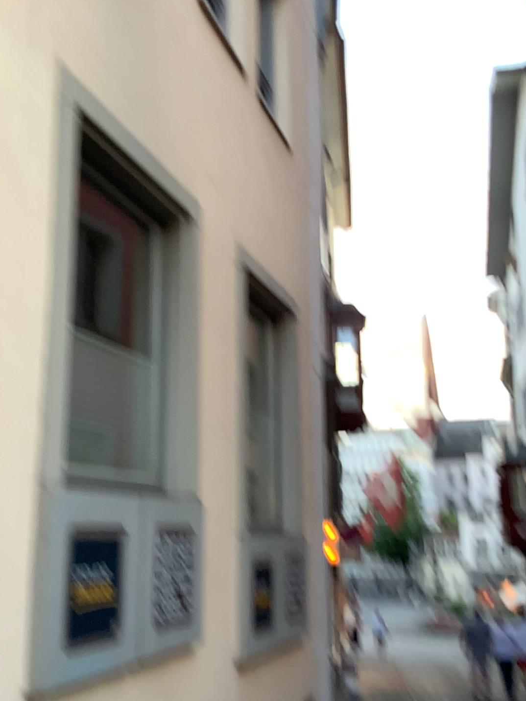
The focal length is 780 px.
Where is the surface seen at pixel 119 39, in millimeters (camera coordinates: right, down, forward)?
(-683, -1484, 3746)

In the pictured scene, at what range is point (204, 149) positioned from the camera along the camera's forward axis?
4661 mm

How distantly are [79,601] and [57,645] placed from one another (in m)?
0.20

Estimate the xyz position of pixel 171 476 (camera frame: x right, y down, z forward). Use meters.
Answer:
(-0.47, 0.65, 4.03)

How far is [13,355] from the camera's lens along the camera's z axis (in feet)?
9.02

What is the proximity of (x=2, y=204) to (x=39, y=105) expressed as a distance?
521mm

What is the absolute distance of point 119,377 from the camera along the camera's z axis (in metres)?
3.93

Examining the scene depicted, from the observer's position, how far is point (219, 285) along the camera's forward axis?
4.70 m

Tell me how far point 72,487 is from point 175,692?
1.40 meters

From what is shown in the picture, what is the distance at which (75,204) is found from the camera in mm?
3754

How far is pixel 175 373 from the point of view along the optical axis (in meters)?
4.15

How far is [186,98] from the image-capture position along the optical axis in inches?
177

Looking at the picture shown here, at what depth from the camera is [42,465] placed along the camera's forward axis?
2.81 m

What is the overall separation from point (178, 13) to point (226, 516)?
2.94 m

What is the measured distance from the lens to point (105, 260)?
393cm

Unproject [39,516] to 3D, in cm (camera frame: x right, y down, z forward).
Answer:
(-80, 59, 276)
